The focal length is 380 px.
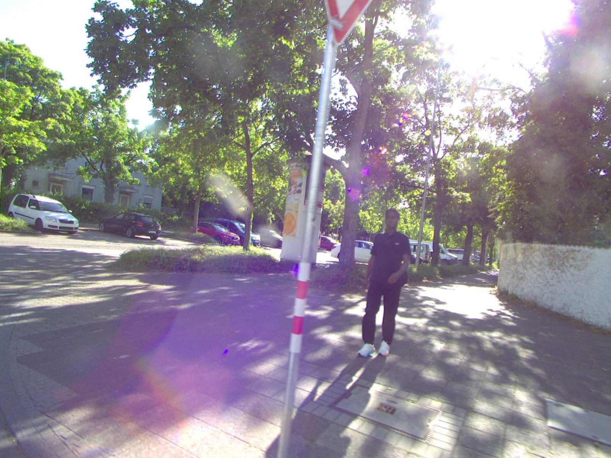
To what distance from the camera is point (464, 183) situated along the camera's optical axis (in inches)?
1043

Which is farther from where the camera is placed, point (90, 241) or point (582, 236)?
point (90, 241)

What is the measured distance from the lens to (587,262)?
7.79 metres

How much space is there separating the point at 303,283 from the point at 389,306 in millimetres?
5434

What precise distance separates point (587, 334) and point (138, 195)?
43846mm

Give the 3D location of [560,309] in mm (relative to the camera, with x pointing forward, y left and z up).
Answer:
(8394, -5787, -1766)

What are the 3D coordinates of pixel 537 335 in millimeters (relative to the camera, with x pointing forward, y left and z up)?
(6334, -3978, -1752)

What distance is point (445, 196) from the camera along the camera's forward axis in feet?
58.2

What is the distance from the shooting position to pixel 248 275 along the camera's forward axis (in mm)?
10366

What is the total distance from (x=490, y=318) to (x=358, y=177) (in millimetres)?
4445

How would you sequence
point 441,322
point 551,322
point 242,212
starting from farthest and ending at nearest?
point 242,212, point 551,322, point 441,322

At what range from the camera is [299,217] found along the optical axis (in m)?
13.8

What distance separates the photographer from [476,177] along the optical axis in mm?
26339

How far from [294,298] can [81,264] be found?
586 centimetres

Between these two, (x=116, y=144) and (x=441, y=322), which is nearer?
(x=441, y=322)

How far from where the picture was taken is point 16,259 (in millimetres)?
9135

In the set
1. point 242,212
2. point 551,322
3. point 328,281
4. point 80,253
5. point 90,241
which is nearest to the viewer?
point 551,322

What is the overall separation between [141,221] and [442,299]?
1792cm

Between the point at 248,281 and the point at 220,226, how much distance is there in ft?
67.4

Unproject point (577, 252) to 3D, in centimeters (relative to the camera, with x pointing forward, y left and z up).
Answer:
(808, -593, -49)

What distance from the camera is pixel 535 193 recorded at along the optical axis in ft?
38.0

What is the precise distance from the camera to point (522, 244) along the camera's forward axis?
1254 cm
